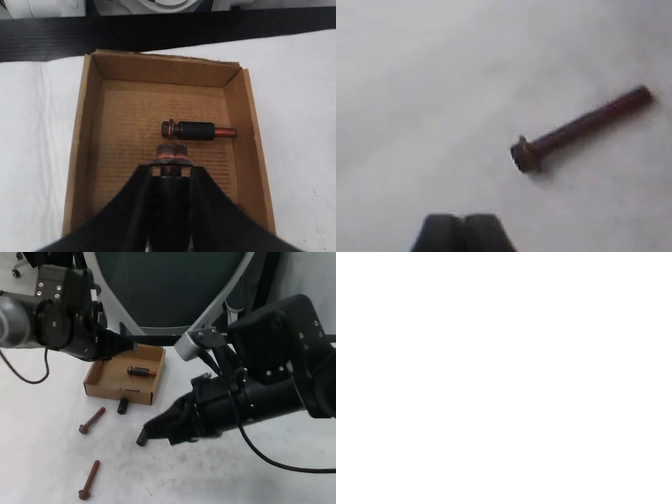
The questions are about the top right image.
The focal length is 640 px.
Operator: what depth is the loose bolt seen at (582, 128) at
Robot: It's about 0.322 meters away.
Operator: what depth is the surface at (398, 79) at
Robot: It's about 0.398 meters away.
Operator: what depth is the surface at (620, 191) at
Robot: It's about 0.311 meters away.
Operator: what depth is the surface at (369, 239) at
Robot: It's about 0.365 meters away.
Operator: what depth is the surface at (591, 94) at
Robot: It's about 0.336 meters away.
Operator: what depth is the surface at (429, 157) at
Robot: It's about 0.367 meters away.
